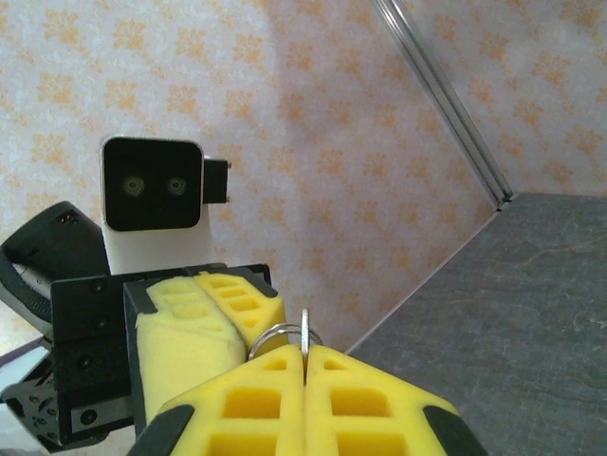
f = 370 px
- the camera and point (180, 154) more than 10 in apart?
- No.
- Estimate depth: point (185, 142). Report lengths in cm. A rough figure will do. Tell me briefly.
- The range from the camera to point (185, 142) is 17 cm.
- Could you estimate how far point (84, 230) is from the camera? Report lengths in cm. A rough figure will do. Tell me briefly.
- Point (84, 230) has a depth from the camera of 22 cm.
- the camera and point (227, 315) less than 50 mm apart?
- No.
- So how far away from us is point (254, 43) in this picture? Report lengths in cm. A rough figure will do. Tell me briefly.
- From the viewpoint of this photo, point (254, 43) is 64 cm away.
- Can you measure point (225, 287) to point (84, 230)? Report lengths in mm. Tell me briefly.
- Point (84, 230) lies at a distance from point (225, 287) of about 130 mm.
